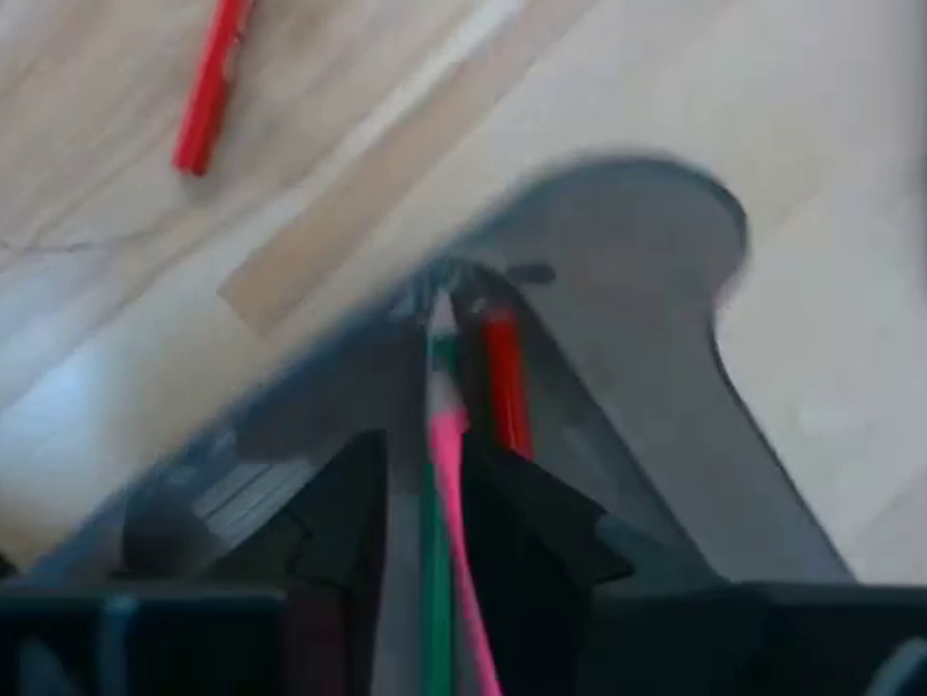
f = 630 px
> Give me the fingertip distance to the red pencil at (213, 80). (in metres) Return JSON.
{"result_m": 0.096}
